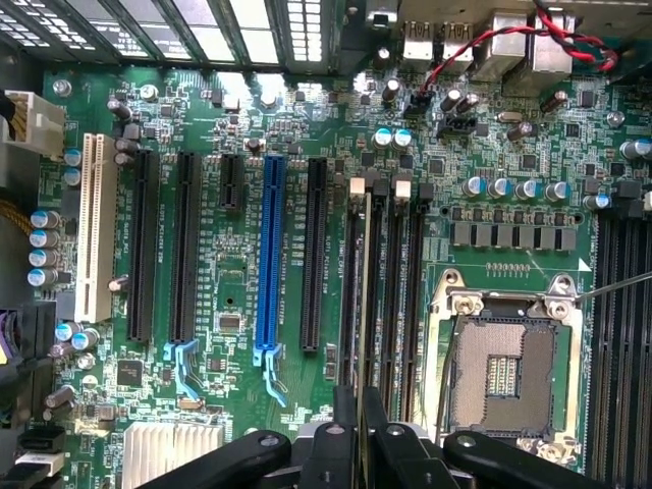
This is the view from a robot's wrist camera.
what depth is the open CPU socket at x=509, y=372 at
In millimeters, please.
~195 mm
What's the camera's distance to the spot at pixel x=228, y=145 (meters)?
~0.195 m
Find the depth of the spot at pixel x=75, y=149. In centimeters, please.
~19.2 cm
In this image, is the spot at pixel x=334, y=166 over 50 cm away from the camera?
no
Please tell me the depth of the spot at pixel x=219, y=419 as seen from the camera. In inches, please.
~7.7 in
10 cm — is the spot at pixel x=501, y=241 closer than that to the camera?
no
